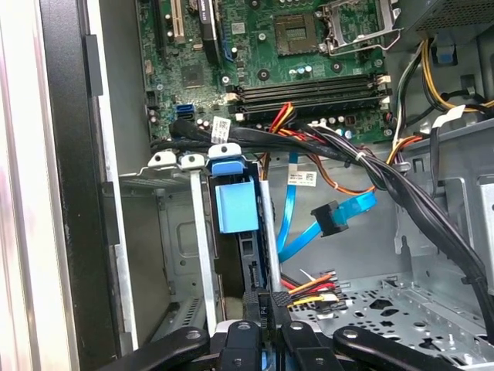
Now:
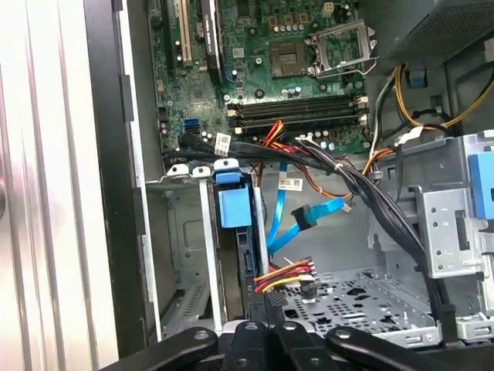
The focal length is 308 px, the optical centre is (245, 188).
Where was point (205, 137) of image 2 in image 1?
[201, 125]
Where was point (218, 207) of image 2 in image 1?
[216, 206]
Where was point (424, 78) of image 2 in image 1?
[453, 55]
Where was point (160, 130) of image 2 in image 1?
[148, 118]
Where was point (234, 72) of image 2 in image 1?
[233, 49]
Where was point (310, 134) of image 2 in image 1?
[323, 120]
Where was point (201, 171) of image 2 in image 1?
[192, 159]
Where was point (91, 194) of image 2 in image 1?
hidden
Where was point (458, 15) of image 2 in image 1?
out of view
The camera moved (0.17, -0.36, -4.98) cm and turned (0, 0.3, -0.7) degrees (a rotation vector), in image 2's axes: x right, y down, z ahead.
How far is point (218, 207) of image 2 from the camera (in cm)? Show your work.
In image 1: (216, 206)
Lens distortion: small
Without the rotation = (216, 206) rotated by (0, -0.3, 0.7) degrees = (214, 206)
Disparity in x = 214 - 218 = -4 px, too small to triangulate
Estimated depth: about 22.0 cm
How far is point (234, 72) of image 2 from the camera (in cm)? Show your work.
In image 1: (233, 49)
Lens distortion: small
Without the rotation = (233, 49) rotated by (0, -0.3, 0.7) degrees = (233, 49)
Disparity in y = 49 - 72 = -23 px
Pixels from centre = 49 - 188 = -139 px
Depth = (focal length * move down - pixels from centre * move ahead) / disparity = (308 * (-0.36) - (-139) * (-4.98)) / (-23) = (-110.88 - 692.22) / (-23) = -803.1 / (-23) = 34.9 cm
